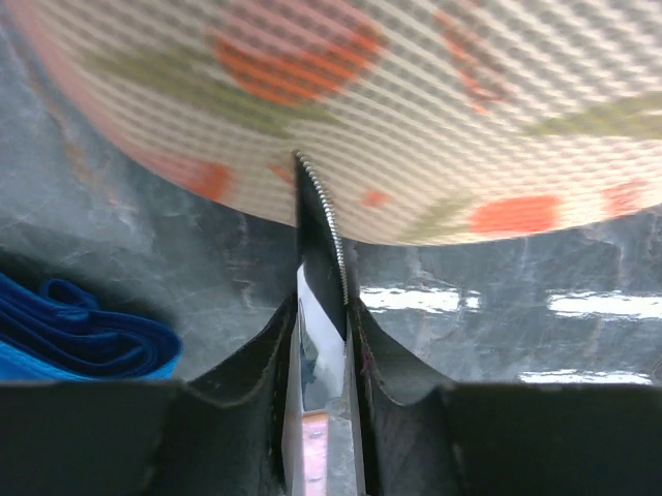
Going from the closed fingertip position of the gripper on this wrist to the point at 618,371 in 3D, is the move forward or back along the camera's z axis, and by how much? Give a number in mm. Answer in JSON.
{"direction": "forward", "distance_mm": 29}

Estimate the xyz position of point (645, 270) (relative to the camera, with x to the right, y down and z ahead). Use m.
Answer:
(0.115, 0.008, 0.146)

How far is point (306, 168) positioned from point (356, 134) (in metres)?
0.02

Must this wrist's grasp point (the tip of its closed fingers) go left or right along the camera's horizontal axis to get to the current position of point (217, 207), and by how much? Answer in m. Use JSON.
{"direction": "left", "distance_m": 0.034}

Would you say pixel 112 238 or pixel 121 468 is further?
pixel 112 238

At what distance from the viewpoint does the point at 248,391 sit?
0.07 m

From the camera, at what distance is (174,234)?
13.5 cm

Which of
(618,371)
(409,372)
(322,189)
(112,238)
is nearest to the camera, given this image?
(409,372)

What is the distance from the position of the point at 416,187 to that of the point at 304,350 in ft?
0.22

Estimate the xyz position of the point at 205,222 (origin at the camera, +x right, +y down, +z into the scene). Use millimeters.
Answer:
(-40, -9, 132)

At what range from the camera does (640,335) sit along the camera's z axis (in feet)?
0.54

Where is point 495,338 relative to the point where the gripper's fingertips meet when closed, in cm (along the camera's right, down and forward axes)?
(7.0, 1.6, 1.6)

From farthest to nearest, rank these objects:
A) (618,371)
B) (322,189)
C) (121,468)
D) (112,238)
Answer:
1. (618,371)
2. (112,238)
3. (322,189)
4. (121,468)

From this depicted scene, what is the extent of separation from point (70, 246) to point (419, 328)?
130mm

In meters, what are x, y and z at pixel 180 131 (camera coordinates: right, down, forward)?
(-0.034, -0.027, 0.091)

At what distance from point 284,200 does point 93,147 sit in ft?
0.20

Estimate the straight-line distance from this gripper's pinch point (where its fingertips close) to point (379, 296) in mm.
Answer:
21

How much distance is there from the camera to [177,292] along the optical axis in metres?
0.15

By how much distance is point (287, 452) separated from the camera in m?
0.11

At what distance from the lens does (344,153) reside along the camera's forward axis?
0.10m

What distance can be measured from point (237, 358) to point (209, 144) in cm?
5.0

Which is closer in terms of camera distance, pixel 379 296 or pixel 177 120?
pixel 177 120

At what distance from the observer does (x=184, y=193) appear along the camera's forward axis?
126 millimetres

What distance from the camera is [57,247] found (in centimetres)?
13.7

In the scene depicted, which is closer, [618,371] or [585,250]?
[585,250]

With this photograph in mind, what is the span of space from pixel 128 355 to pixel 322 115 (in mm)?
106

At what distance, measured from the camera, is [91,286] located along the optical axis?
5.78 inches
